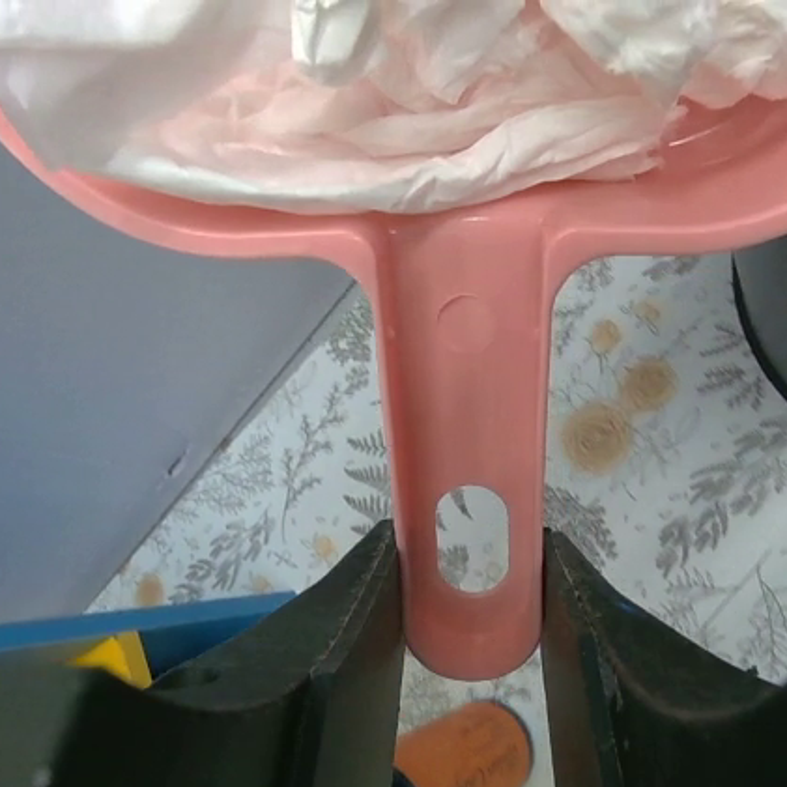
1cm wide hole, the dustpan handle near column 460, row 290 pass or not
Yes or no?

No.

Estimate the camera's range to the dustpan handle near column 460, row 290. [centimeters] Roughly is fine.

Approximately 11cm.

